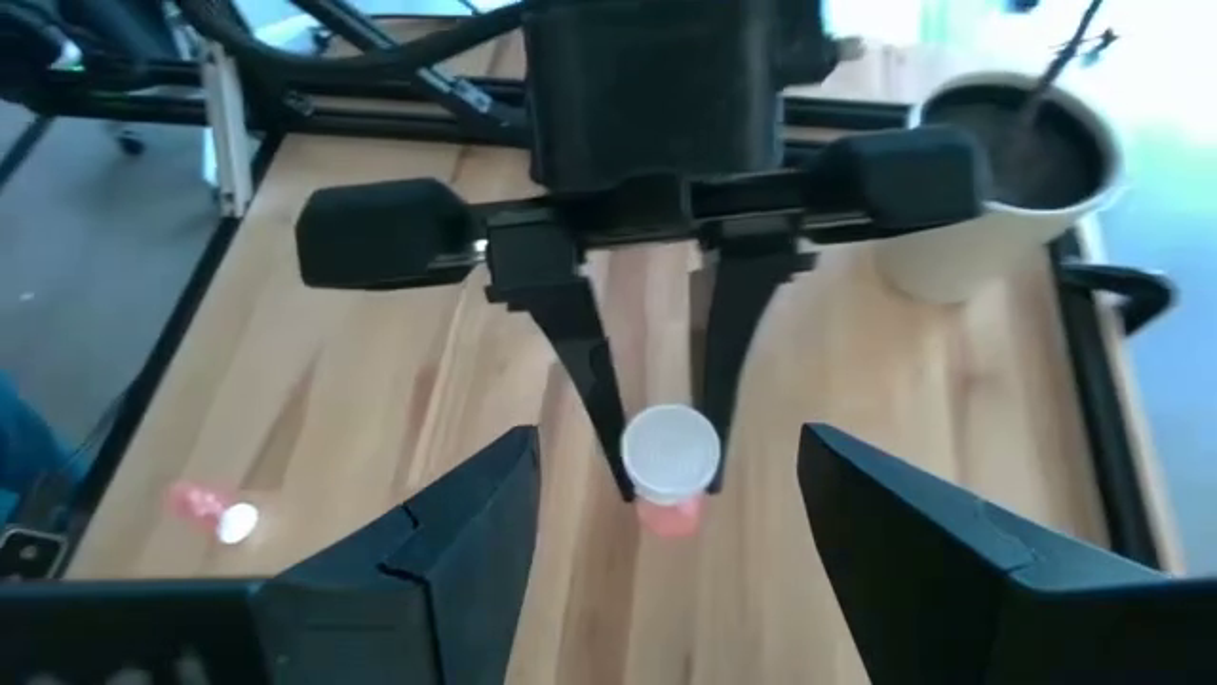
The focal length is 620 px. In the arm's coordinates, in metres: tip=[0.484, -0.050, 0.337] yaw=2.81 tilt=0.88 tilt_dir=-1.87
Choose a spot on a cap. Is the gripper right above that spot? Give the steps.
Cap: at (670, 453)
Spot straight below the gripper: (656, 628)
Offset right in the image ≈ 0.001 m
Offset up in the image ≈ 0.018 m
Image right, in the arm's axes = (cos(yaw), sin(yaw)) = (cos(2.81), sin(2.81)) = (-0.946, 0.326)
Image up, in the arm's axes = (-sin(yaw), cos(yaw)) = (-0.326, -0.946)
Move = offset right × image right + offset up × image up = 0.001 × (-0.946, 0.326) + 0.018 × (-0.326, -0.946) = (-0.007, -0.017) m
Target = tip + move = (0.484, -0.050) + (-0.007, -0.017) = (0.477, -0.067) m
Length of the move = √((-0.007)² + (-0.017)²) = 0.018 m
Lined up (within 0.02 m)? 0.018 < 0.02, so yes
